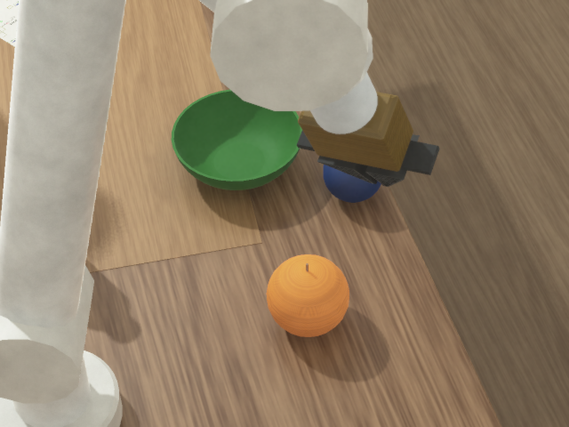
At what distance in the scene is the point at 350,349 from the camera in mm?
1421

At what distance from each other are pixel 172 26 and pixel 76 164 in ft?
2.39

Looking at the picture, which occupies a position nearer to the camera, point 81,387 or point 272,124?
point 81,387

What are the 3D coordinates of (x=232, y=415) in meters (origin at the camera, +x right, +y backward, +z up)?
(-0.051, -1.371, -0.197)

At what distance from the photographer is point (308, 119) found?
1019 millimetres

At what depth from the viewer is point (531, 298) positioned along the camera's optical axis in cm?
257.5

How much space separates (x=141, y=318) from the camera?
1455mm

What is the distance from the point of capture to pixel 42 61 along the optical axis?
3.244ft

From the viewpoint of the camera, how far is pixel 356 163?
1.07 m

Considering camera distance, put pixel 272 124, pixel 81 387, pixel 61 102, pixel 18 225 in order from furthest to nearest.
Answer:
1. pixel 272 124
2. pixel 81 387
3. pixel 18 225
4. pixel 61 102

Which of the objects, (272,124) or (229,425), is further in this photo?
(272,124)

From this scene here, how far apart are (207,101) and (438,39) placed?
1.54m

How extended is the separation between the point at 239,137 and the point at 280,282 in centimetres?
28.2

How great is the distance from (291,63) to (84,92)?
21.0cm

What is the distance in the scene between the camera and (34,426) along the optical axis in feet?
4.35

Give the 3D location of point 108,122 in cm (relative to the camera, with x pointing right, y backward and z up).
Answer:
(-20.6, -165.3, 10.7)

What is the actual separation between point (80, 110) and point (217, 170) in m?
0.57

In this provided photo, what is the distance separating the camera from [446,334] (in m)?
1.43

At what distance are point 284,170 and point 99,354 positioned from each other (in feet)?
0.95

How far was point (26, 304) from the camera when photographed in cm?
118.8

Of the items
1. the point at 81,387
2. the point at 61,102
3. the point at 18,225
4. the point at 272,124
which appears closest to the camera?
the point at 61,102

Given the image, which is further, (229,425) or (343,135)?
(229,425)

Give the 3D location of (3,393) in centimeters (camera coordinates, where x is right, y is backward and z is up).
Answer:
(-25.1, -125.7, -16.0)
